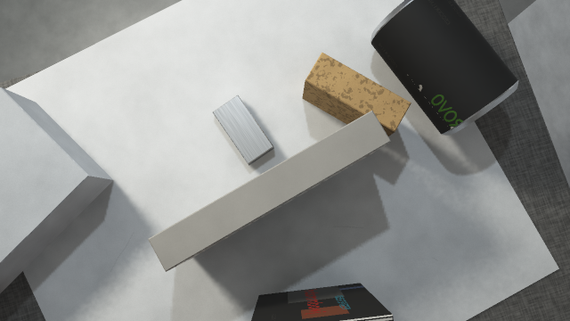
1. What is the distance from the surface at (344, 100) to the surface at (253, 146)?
approx. 3.8 in
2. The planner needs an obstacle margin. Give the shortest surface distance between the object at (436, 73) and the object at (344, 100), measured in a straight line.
approx. 0.6 in
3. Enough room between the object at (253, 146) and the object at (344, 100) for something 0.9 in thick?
yes
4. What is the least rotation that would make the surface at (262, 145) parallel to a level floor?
approx. 1 degree
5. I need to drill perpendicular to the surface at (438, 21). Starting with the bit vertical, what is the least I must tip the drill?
approx. 1 degree
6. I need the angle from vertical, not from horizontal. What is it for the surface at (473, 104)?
approx. 63 degrees
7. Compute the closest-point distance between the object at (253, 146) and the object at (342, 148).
approx. 0.8 in
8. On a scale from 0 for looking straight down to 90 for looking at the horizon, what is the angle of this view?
approx. 6 degrees
